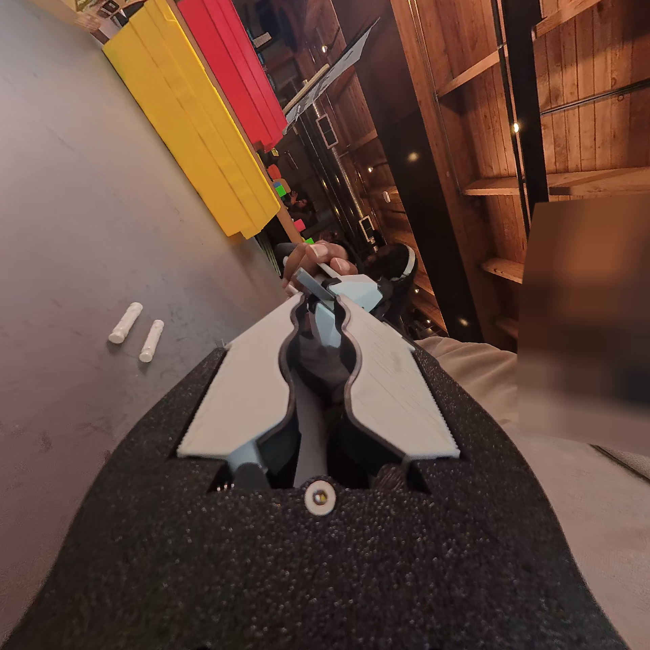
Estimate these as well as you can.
(1) Determine the distance from the red bin seen at <232, 63> to the spot at <23, 388>.
(a) 77mm
(b) 166mm
(c) 362mm
(d) 786mm
Solution: (d) 786mm
(2) The red bin seen at <232, 63> or the yellow bin seen at <190, 141>: which one is farther away from the camera?
(a) the yellow bin
(b) the red bin
Solution: (b) the red bin
(3) Measured from the camera, is the spot at <31, 81> farther than the spot at <13, 534>?
(a) Yes
(b) No
Solution: (a) Yes
(4) i need the depth for the spot at <279, 434>
(a) 38mm
(b) 11mm
(c) 21mm
(d) 69mm
Solution: (d) 69mm
(5) Given the spot at <23, 388> and the spot at <242, 36>, return the one farther from the camera.
(a) the spot at <242, 36>
(b) the spot at <23, 388>
Solution: (a) the spot at <242, 36>
(6) Find the distance between the spot at <550, 41> and the camera.
(a) 3722mm
(b) 2294mm
Solution: (b) 2294mm
